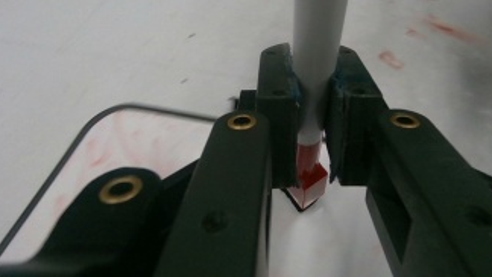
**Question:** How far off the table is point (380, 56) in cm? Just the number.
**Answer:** 0.0

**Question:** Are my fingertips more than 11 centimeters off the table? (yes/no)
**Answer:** no

